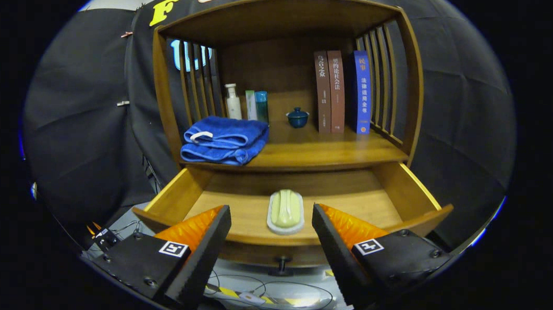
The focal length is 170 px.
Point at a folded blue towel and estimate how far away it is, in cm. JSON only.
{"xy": [225, 139], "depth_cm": 36.5}
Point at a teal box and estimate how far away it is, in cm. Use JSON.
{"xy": [261, 105], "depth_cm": 53.0}
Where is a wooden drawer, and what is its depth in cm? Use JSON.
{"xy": [171, 198], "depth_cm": 29.1}
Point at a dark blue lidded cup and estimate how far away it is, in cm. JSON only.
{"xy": [297, 117], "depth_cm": 51.4}
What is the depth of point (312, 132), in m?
0.495
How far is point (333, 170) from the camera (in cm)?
47.0
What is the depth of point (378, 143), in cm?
36.8
